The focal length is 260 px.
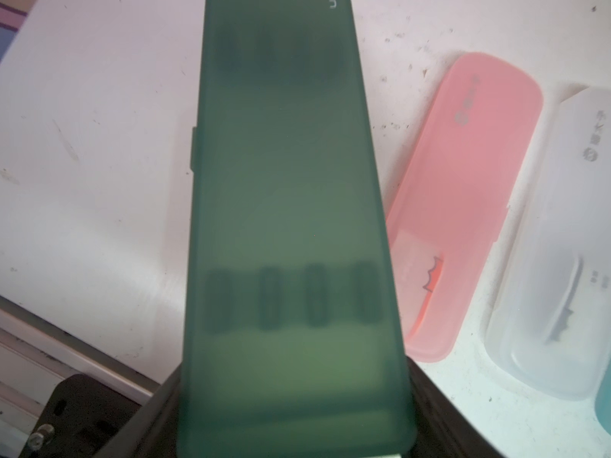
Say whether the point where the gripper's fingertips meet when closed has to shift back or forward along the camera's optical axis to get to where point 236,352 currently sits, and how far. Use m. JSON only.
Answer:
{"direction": "back", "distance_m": 0.018}

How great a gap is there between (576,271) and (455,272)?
0.090 metres

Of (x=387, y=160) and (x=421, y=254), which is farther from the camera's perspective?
(x=387, y=160)

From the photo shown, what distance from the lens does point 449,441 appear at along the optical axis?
62 mm

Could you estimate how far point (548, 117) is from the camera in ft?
0.684

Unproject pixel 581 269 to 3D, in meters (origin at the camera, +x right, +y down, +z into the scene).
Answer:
(0.199, 0.027, 0.186)

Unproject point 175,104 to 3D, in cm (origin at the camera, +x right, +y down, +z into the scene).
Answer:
(-10.1, -9.1, 19.7)

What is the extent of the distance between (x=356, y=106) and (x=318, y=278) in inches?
2.65

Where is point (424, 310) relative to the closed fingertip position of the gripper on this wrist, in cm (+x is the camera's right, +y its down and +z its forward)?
(8.2, 0.3, 8.1)

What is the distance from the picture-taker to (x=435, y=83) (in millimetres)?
208

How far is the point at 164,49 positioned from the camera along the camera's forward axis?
0.200 metres

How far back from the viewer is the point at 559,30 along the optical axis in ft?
0.699

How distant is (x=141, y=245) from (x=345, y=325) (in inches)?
6.88

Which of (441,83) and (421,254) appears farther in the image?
(441,83)

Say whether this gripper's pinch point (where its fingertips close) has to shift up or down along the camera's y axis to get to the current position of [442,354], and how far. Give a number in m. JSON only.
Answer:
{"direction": "down", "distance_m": 0.032}

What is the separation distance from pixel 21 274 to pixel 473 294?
0.337 m

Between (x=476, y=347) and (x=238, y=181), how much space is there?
8.16 inches

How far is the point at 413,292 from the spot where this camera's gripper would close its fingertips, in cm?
11.2

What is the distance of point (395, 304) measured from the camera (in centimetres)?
8.4

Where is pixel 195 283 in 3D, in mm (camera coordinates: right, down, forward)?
(-36, 17, 84)

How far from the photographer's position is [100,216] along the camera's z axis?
191 mm

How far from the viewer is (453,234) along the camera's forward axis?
18.4 centimetres

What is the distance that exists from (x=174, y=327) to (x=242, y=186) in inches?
5.66

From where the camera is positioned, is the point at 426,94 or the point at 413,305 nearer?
the point at 413,305

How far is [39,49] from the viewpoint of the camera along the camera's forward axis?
19.7 cm
